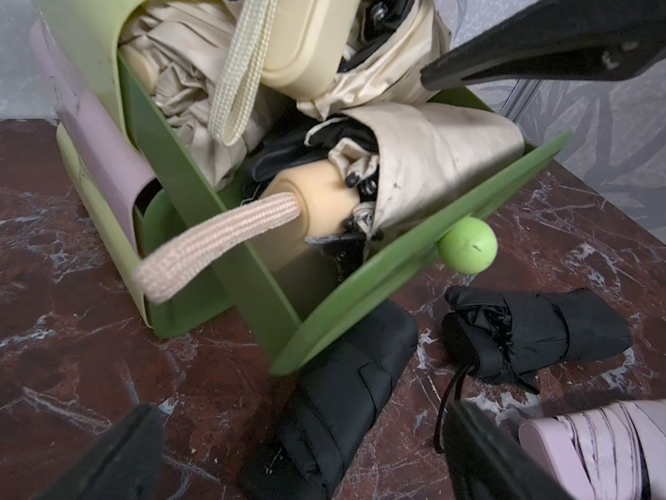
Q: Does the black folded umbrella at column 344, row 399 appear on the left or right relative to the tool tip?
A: right
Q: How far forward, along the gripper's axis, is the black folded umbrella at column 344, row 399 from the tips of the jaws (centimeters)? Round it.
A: 9 centimeters
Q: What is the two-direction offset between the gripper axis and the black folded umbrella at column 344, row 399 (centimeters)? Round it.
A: right 3 centimeters and down 10 centimeters
